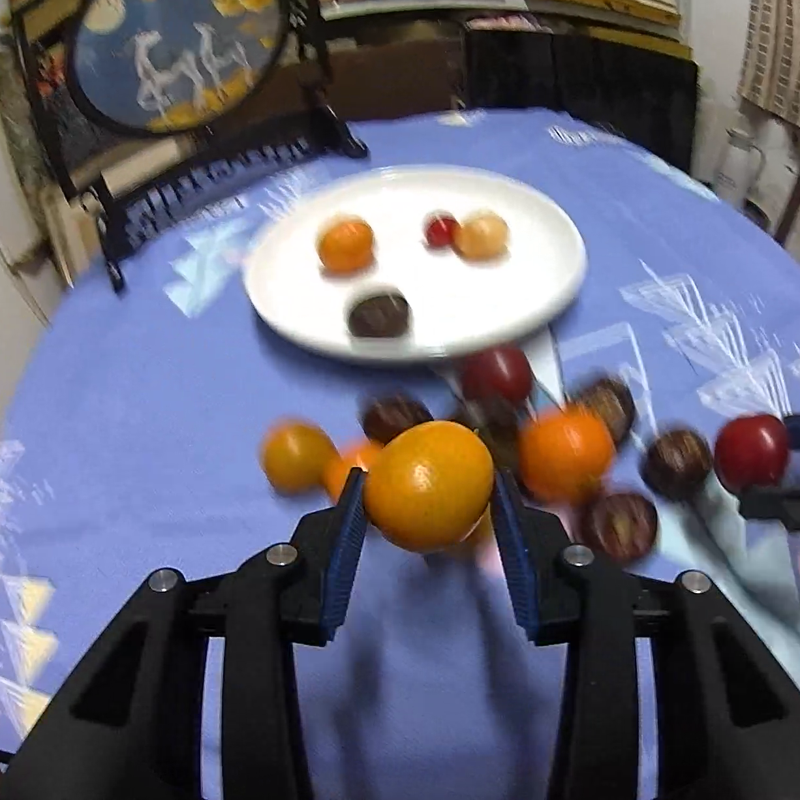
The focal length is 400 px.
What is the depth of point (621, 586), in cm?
6.4
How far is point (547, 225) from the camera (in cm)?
30.6
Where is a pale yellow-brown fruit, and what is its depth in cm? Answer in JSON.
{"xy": [483, 235], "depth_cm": 28.1}
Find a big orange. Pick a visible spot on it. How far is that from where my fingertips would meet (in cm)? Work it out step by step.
Where the fingertips would meet: at (427, 485), depth ≈ 13.1 cm
Big orange: at (428, 489), depth ≈ 9.9 cm
Forward = object depth - fingertip depth = 9.9 - 13.1 = -3.2 cm
Right of the fingertips ≈ 0.0 cm
Down from the fingertips ≈ -0.7 cm
Straight-line distance = √(forward² + right² + down²) = √((-3.2)² + 0.0² + (-0.7)²) = 3.3 cm
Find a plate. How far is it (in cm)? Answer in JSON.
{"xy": [468, 306], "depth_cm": 26.9}
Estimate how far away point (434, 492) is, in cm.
9.9
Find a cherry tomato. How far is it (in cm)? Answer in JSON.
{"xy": [751, 453], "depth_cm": 11.8}
